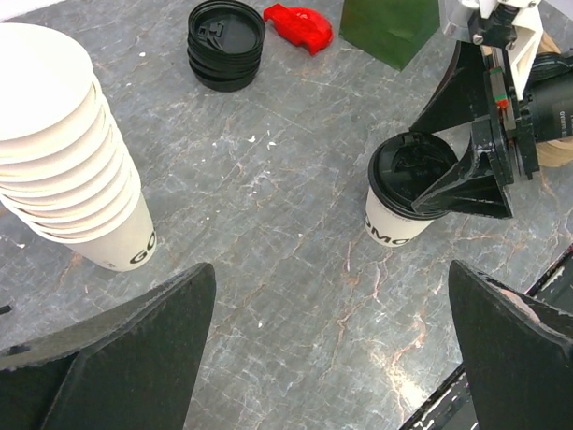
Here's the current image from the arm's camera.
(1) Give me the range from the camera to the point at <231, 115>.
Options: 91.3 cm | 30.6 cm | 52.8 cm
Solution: 52.8 cm
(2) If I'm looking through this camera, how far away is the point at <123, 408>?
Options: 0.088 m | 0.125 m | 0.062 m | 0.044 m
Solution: 0.088 m
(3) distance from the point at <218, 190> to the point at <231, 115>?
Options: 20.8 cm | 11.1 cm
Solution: 11.1 cm
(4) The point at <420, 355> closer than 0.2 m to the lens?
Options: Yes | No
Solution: No
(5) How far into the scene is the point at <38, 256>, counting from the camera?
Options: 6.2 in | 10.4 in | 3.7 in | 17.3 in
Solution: 17.3 in
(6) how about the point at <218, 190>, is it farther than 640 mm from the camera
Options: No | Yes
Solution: No
